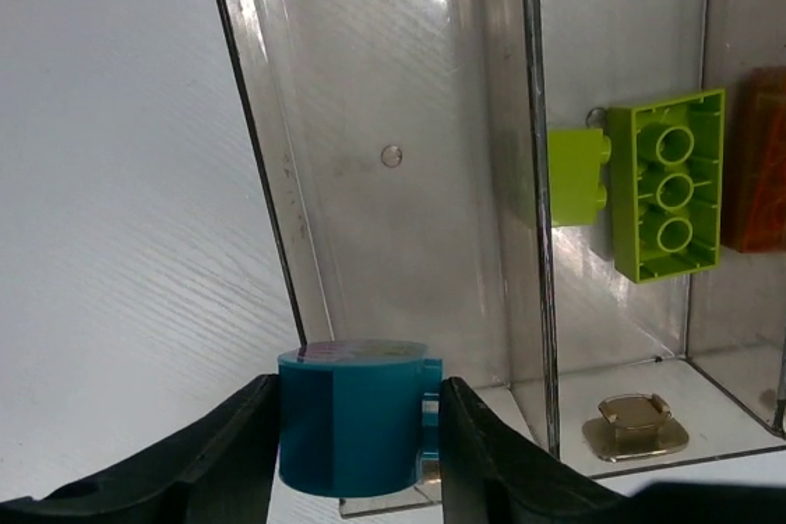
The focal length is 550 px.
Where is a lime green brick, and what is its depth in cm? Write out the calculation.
Pixel: (666, 165)
Opposite edges: (665, 101), (673, 276)
Size in pixels = sqrt((673 - 665)^2 + (276 - 101)^2) = 175 px
Physical size ≈ 6.2 cm
Depth = focal length * physical size / size in pixels = 550 * 6.2 / 175 = 19.5 cm
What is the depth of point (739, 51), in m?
0.179
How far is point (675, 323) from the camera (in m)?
0.237
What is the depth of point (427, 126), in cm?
20.3
